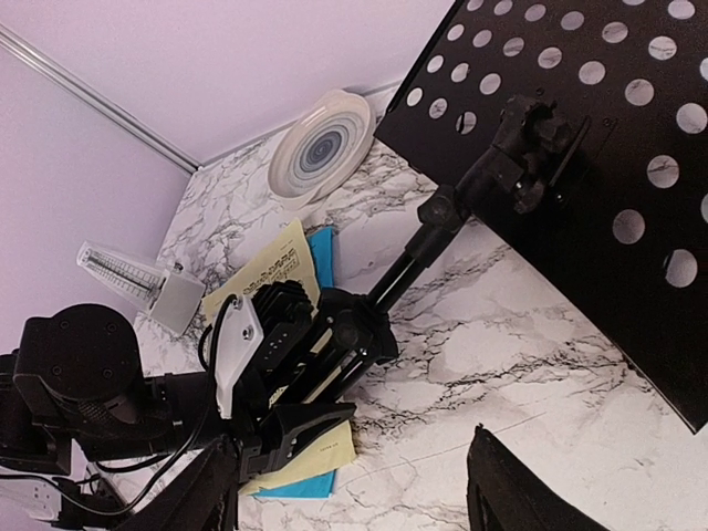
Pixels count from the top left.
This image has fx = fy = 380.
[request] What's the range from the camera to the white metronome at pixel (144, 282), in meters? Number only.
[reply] 0.52
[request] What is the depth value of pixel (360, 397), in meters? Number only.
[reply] 0.33
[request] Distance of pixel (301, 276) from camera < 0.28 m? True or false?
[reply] False
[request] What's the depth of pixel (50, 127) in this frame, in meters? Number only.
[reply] 0.62
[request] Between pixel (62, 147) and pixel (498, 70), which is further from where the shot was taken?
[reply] pixel (62, 147)
